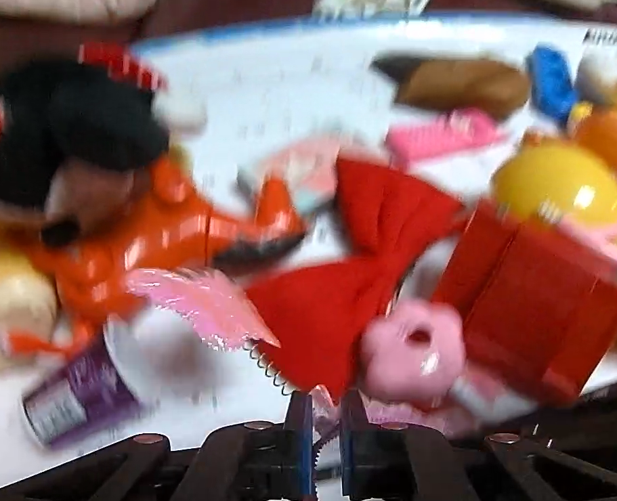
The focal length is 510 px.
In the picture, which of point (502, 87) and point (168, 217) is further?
point (502, 87)

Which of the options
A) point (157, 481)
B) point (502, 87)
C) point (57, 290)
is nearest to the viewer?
point (157, 481)

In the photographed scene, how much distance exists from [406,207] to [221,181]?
134 mm

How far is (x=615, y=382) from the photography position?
25.7cm

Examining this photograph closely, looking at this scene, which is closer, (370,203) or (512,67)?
(370,203)

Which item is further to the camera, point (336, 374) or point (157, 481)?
point (336, 374)

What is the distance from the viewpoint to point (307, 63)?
0.467 m

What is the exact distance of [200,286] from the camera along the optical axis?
0.184 m

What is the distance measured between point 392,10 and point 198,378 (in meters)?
0.535

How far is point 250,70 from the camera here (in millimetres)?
457

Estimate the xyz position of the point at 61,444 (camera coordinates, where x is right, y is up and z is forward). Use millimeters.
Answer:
(-122, -93, 214)

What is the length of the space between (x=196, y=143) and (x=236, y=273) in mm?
143

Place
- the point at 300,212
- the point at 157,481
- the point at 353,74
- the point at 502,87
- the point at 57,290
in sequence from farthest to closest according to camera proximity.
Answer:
1. the point at 353,74
2. the point at 502,87
3. the point at 300,212
4. the point at 57,290
5. the point at 157,481

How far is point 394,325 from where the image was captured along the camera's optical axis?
239 mm

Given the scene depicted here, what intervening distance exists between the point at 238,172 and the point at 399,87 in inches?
7.56

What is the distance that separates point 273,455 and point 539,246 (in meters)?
0.190

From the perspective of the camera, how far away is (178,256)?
269mm

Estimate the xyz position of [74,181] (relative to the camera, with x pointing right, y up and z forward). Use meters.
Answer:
(-0.106, 0.032, 0.212)

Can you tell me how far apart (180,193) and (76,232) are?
0.062m

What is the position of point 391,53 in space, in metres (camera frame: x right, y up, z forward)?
(0.083, 0.199, 0.480)

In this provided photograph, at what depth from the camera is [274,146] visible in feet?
1.257

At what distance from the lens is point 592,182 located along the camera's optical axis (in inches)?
10.43

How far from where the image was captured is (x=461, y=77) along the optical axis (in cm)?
40.0
